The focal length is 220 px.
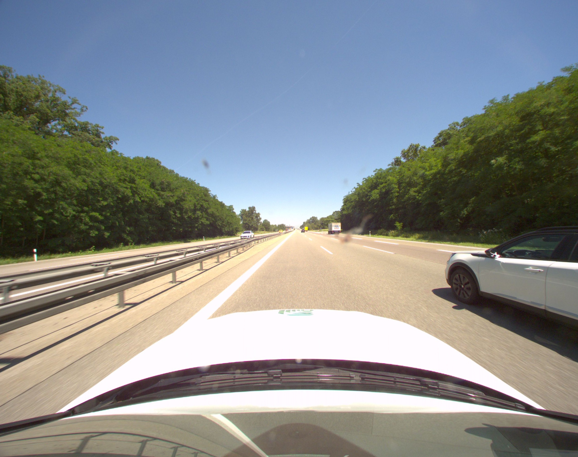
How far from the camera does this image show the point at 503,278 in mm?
3539

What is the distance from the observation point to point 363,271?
779 cm

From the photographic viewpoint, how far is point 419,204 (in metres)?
38.9

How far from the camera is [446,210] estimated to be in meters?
26.7

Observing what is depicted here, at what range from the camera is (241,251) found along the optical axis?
49.9 ft

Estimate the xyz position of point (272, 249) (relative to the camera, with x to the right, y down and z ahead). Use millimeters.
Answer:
(-1626, 1726, 17248)

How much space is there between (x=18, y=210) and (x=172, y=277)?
2730 centimetres

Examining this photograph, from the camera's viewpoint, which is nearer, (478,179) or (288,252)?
(288,252)

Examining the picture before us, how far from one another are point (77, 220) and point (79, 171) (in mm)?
6107

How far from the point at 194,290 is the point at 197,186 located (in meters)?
57.3

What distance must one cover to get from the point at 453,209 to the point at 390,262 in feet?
75.0

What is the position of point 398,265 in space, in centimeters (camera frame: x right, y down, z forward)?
(428, 154, 876)

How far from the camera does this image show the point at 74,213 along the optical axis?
27.0m

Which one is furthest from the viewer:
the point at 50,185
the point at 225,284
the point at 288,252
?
the point at 50,185

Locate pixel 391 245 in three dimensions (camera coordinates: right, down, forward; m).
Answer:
(8.85, 1.59, 19.41)

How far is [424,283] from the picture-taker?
19.5ft

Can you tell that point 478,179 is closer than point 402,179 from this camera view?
Yes

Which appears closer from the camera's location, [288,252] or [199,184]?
[288,252]

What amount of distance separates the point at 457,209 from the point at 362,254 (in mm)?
20036

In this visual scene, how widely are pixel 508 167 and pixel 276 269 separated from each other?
74.2ft

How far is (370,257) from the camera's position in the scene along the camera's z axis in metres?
11.4

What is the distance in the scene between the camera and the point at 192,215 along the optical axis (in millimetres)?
47372

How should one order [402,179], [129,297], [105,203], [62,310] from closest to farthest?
[62,310], [129,297], [105,203], [402,179]
